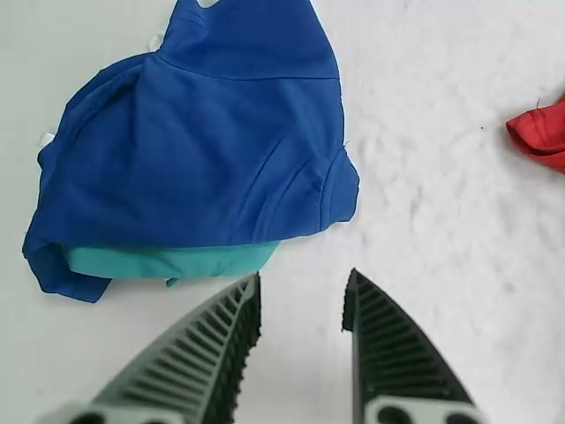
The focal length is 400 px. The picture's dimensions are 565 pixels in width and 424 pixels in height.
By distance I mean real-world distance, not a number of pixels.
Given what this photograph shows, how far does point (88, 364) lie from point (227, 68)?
0.268 meters

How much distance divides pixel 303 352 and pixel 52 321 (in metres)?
0.224

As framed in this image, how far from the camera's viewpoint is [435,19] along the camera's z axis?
28.6 centimetres

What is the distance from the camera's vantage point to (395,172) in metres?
0.287

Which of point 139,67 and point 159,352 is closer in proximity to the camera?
point 159,352

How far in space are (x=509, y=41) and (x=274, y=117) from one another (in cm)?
17.0

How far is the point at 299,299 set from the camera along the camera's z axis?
29.9 cm

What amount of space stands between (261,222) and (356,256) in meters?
0.074

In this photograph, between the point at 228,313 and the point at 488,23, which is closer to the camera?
the point at 228,313

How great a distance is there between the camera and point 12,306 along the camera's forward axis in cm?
36.1

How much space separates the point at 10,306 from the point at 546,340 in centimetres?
43.2

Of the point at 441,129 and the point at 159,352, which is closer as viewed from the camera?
the point at 159,352

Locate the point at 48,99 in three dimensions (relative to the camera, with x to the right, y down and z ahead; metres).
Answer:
(-0.213, -0.102, 0.362)

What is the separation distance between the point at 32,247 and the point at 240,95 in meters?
0.169

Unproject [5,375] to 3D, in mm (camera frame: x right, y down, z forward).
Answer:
(-252, 148, 360)

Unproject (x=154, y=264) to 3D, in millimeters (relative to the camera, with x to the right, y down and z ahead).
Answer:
(-91, 37, 281)

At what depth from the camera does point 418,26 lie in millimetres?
289

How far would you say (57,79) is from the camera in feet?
1.182

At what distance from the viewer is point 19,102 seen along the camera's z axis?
0.370 meters

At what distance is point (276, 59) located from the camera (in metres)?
0.277

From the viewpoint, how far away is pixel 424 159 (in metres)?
0.283
